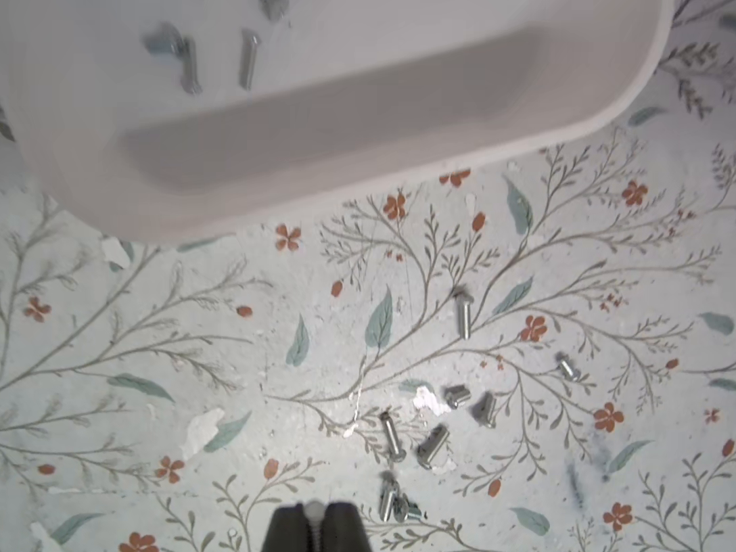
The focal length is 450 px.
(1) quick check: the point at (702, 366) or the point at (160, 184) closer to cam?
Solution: The point at (160, 184).
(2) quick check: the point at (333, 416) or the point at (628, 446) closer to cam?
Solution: The point at (333, 416).
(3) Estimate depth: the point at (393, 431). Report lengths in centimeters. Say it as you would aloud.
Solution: Twenty-five centimetres.
